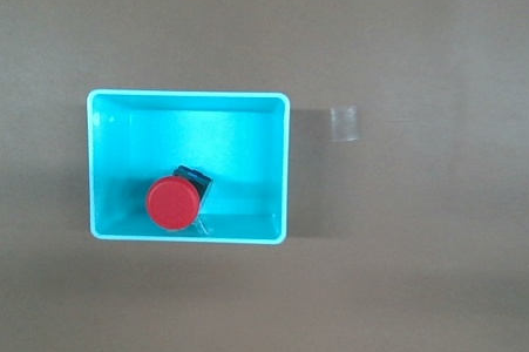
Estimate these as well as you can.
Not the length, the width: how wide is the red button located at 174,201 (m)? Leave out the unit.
0.04
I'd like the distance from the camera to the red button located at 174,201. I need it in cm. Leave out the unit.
32
